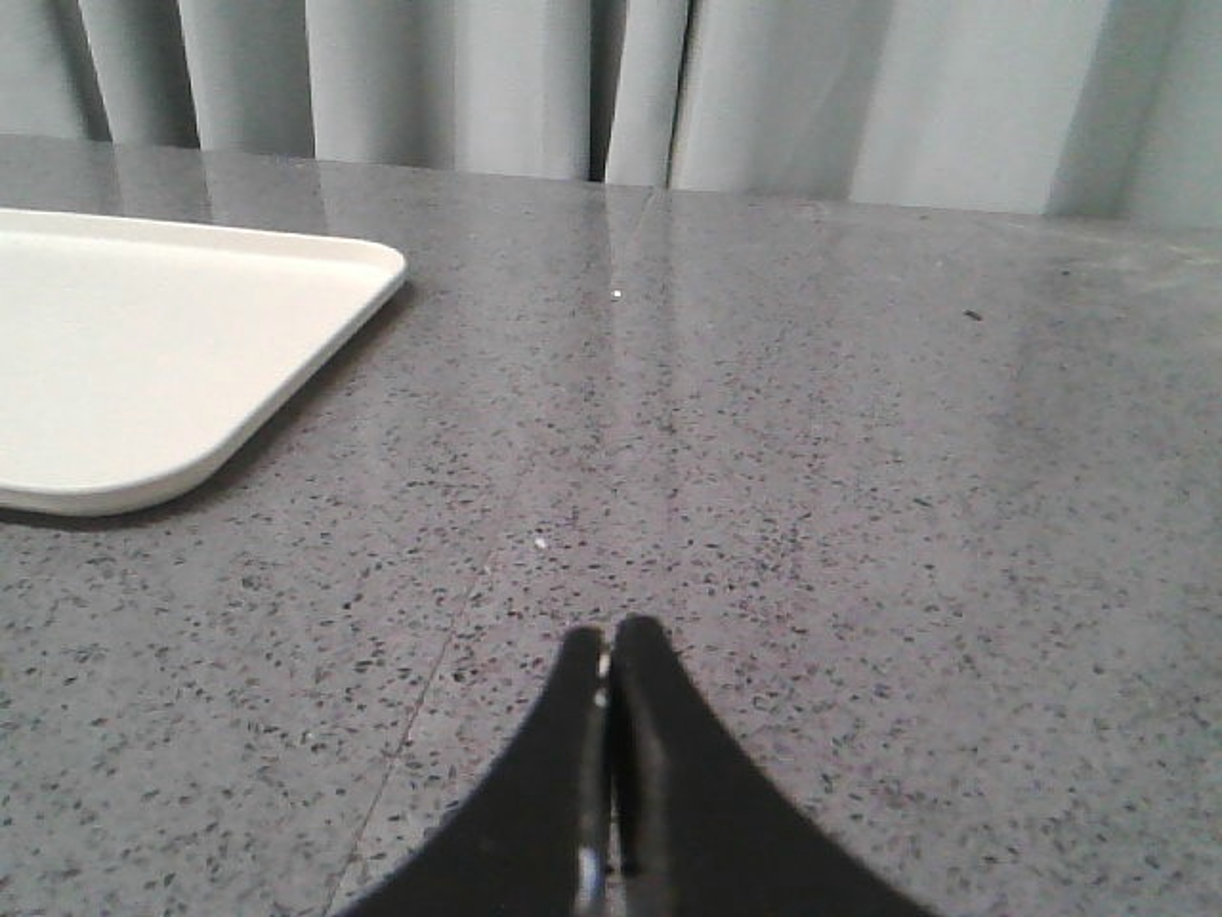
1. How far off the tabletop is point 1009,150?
Its height is 3.4 cm.
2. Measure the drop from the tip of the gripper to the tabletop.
The tips are 6.9 cm up.
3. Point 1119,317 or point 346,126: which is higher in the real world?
Point 346,126 is higher.
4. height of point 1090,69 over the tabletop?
Its height is 8.5 cm.
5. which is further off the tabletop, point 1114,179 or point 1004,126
Point 1004,126 is higher.
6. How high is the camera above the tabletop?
The camera is at 15.4 cm.
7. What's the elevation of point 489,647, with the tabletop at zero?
Its height is 0.0 cm.
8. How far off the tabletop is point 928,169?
Its height is 1.6 cm.
